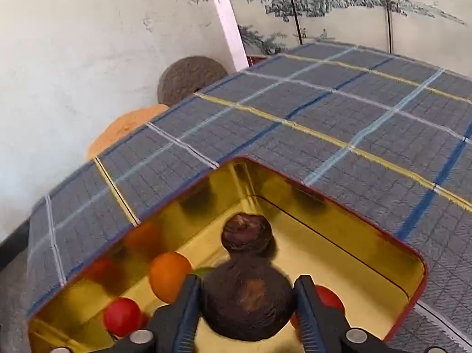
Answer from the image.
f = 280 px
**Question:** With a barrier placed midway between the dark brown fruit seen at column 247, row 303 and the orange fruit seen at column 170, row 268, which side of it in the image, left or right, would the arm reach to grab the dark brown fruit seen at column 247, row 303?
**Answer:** Right.

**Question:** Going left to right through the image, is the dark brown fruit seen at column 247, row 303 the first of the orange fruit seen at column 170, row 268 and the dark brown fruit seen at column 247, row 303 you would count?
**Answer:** No.

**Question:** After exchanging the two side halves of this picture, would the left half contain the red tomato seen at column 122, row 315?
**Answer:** No.

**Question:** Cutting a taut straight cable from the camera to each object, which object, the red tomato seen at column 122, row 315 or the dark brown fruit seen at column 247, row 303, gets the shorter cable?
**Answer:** The dark brown fruit.

